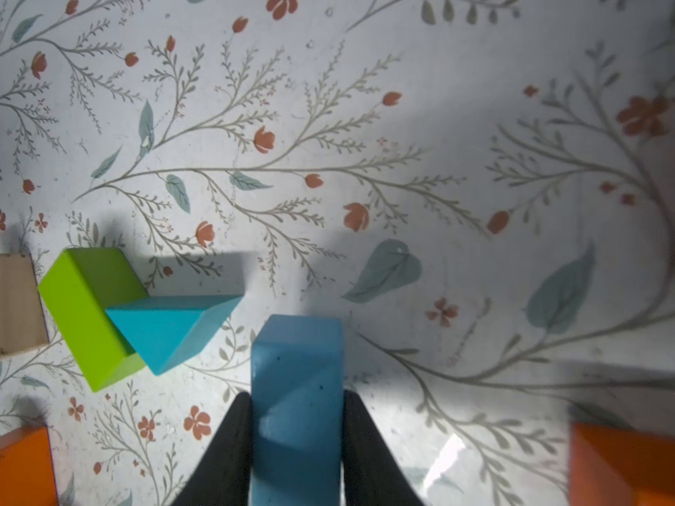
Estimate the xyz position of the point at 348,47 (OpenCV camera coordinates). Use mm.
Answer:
(4, -84, 124)

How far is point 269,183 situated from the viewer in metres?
0.132

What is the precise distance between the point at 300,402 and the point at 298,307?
0.174ft

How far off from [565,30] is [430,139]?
0.053 meters

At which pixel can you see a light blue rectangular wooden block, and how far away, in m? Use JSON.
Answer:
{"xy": [296, 372], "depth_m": 0.081}

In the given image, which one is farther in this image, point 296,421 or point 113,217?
point 113,217

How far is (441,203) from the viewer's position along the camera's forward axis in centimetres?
11.9

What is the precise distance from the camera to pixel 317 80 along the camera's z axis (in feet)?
0.416

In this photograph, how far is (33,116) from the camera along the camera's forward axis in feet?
0.532

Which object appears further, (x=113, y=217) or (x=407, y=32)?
(x=113, y=217)

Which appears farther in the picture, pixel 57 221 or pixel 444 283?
pixel 57 221

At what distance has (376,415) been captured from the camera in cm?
12.6

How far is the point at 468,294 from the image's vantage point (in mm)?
118

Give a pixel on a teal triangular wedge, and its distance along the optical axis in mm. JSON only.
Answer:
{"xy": [168, 329], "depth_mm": 110}

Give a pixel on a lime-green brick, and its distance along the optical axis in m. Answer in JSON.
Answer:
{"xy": [84, 306], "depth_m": 0.119}

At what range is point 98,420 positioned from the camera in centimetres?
15.7

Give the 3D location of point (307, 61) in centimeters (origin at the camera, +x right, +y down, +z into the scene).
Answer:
(-1.4, -8.2, 12.7)

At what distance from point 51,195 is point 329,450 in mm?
217

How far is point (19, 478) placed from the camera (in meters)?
0.149

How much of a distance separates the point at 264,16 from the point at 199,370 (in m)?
0.168
